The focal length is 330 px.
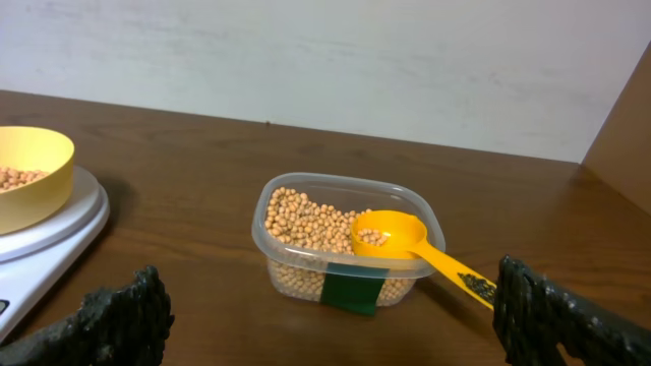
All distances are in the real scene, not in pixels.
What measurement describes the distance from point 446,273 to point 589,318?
0.589 feet

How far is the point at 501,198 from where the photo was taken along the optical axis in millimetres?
493

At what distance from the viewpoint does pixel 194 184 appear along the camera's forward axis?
415 mm

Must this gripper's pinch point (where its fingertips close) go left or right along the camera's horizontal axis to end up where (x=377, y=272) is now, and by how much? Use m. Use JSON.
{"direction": "right", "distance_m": 0.041}

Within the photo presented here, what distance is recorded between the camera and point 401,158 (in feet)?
1.838

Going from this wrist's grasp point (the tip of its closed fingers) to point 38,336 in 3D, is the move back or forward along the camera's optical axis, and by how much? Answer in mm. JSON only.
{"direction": "back", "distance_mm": 30}

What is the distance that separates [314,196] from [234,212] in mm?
107

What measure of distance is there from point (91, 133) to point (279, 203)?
0.375 meters

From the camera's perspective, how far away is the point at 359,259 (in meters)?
0.243

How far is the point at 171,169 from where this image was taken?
0.437 meters

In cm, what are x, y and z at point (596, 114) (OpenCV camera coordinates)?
(50.3, -12.3, 59.9)

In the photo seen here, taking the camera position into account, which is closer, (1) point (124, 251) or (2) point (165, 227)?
(1) point (124, 251)

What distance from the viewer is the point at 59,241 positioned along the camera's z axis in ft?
0.902

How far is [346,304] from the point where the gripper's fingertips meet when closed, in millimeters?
200

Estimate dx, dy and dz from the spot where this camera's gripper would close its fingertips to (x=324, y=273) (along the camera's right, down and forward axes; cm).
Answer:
(0.2, 3.7, 16.0)

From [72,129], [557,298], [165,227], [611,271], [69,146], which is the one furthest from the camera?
[72,129]

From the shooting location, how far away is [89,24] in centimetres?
51.6

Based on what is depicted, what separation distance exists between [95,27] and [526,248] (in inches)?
27.52

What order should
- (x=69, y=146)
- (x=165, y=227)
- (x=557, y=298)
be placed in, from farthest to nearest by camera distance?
(x=165, y=227)
(x=69, y=146)
(x=557, y=298)

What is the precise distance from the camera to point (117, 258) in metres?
0.299

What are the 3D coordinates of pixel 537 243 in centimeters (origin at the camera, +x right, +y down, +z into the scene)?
(26.8, 7.8, 40.8)

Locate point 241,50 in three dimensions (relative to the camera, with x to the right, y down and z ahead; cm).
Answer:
(-13.2, -21.5, 53.9)

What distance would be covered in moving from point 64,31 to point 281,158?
0.403m

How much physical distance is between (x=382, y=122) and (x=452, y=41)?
172 millimetres

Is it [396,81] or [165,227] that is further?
[396,81]

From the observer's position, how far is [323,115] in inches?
23.56

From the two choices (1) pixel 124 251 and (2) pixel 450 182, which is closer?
(1) pixel 124 251
